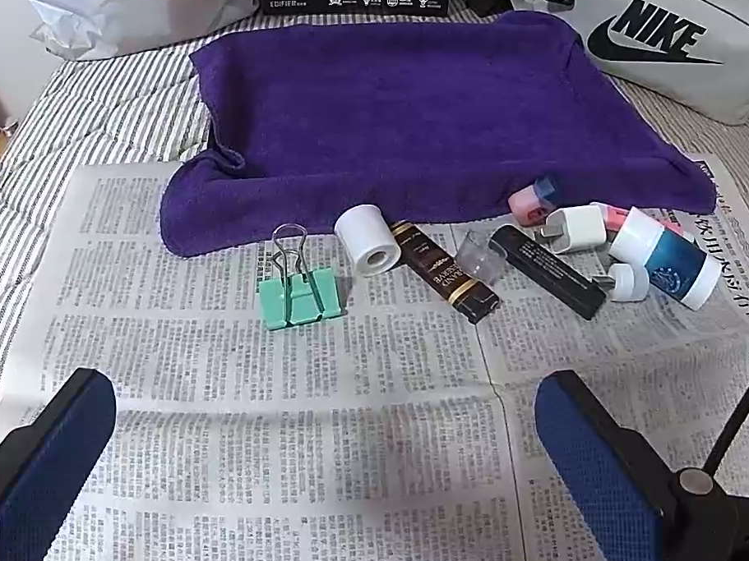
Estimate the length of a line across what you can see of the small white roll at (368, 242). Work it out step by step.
Real size ≈ 4.1 cm
Edge pixels: (351, 209), (384, 272)
Size in pixels = √((384 − 351)² + (272 − 209)²) = 71 px
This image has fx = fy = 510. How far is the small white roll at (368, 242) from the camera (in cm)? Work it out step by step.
Distance from the camera = focal length × real size / size in pixels = 510 × 4.1 / 71 = 29.5 cm
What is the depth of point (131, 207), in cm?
32.9
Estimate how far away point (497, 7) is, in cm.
53.4
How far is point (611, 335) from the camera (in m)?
0.256
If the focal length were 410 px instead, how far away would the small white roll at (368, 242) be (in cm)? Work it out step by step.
Distance from the camera = focal length × real size / size in pixels = 410 × 4.1 / 71 = 23.7 cm
